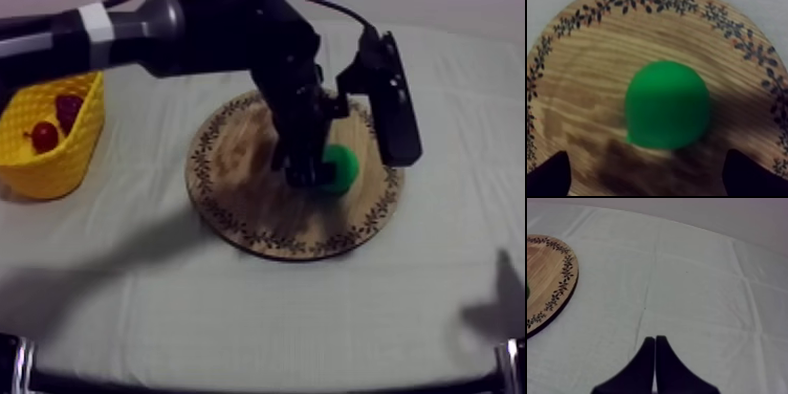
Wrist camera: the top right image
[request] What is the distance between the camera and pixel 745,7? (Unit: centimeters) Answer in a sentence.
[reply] The camera sees pixel 745,7 at a depth of 19.3 cm.
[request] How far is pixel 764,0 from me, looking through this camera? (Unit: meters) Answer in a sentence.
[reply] The camera sees pixel 764,0 at a depth of 0.188 m.
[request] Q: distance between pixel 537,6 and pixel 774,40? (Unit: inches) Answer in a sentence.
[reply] The vector from pixel 537,6 to pixel 774,40 has a length of 10.7 in.
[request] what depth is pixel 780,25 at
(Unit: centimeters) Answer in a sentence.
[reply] From where the picture was taken, pixel 780,25 is about 18.5 cm away.
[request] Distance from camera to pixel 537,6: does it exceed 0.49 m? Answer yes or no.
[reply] No.
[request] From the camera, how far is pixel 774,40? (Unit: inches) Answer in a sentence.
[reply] In this image, the depth of pixel 774,40 is roughly 7.4 in.
